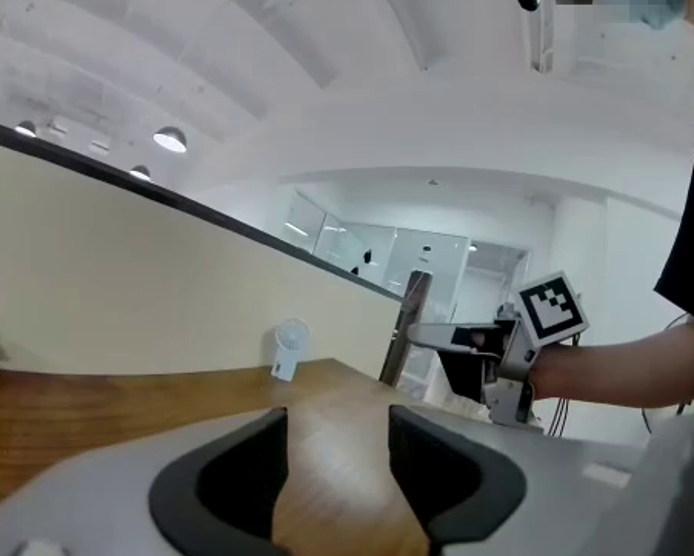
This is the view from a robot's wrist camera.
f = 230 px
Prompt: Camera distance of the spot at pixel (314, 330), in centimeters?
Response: 60.9

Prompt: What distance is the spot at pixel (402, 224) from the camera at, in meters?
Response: 3.963

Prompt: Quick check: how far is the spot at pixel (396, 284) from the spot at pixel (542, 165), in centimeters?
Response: 280.1

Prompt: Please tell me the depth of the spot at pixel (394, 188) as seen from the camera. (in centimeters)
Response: 390.9

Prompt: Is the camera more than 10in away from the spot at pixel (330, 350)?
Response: yes

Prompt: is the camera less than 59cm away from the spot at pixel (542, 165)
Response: no

